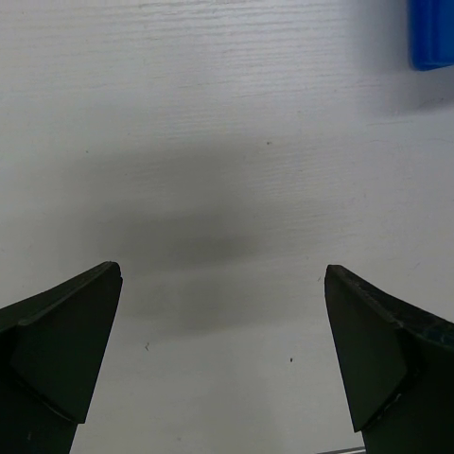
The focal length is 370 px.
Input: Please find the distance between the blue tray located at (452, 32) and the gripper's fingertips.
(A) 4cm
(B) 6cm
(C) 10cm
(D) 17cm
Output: D
